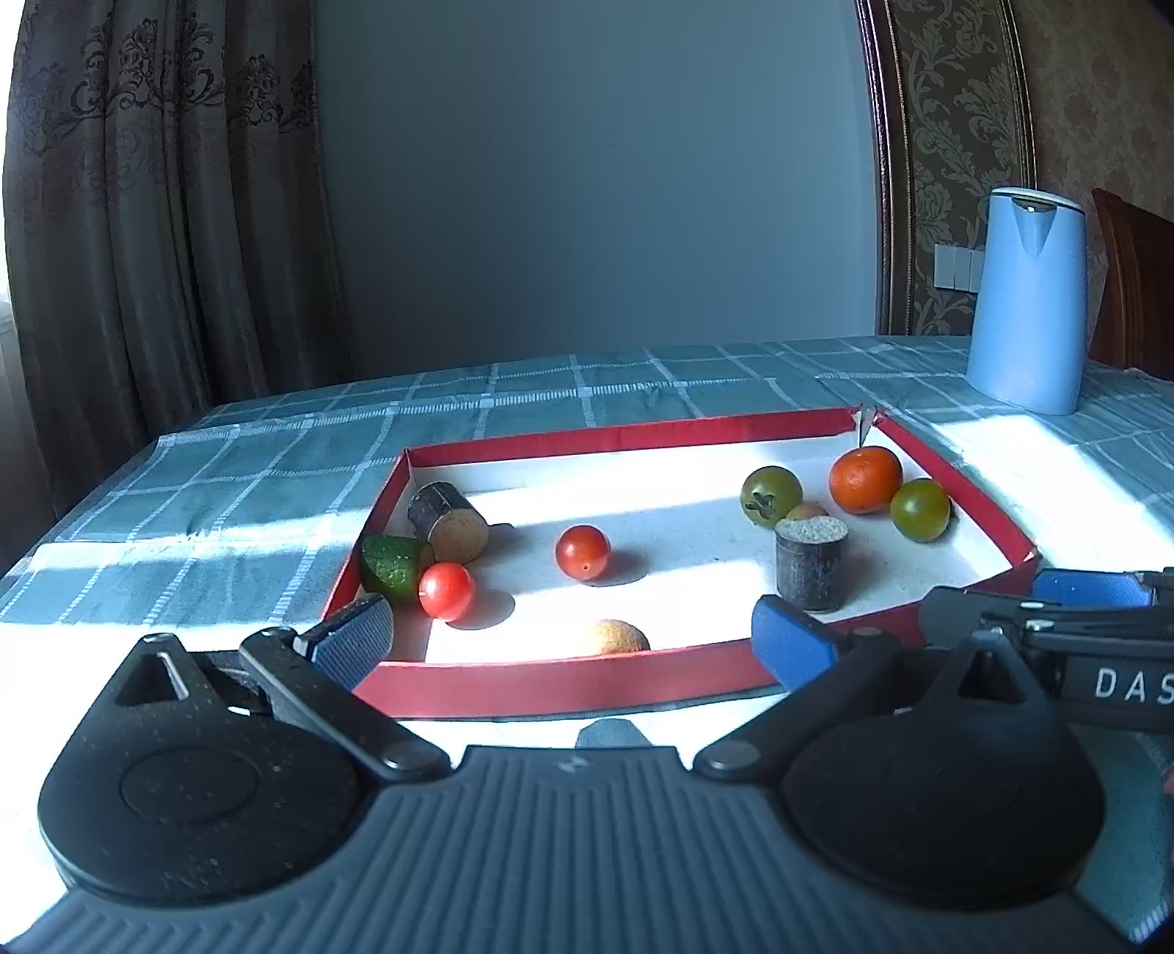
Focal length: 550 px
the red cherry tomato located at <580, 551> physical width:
26 mm
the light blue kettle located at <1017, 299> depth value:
408 mm
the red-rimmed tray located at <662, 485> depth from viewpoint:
338 mm
